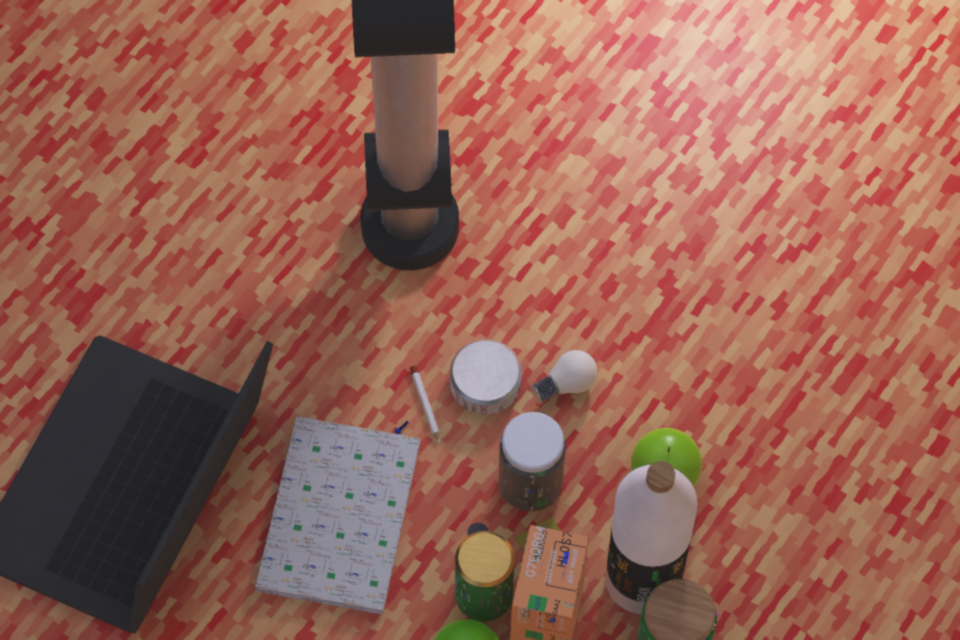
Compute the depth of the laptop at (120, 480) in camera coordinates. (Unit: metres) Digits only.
3.18
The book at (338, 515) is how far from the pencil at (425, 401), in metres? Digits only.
0.18
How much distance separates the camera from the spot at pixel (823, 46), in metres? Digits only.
3.46
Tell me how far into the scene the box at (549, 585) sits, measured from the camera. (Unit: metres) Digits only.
2.96
